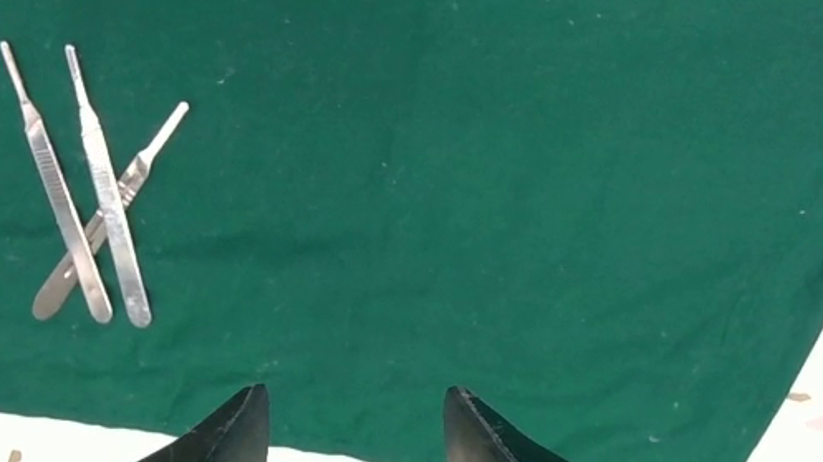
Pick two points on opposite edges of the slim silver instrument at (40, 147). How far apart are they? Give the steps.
Physical span ≈ 12.5 cm
Edge pixels: (2, 42), (105, 321)
Span in the image = √((105 - 2)² + (321 - 42)²) = 297 px
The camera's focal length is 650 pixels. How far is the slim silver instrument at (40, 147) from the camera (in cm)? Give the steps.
Distance from the camera = focal length · physical span / span in the image = 650 · 12.5 / 297 = 27.4 cm
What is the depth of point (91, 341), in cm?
31.8
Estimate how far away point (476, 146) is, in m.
0.25
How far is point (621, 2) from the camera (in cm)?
22.1
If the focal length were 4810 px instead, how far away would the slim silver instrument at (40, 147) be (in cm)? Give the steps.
Distance from the camera = focal length · physical span / span in the image = 4810 · 12.5 / 297 = 202.4 cm
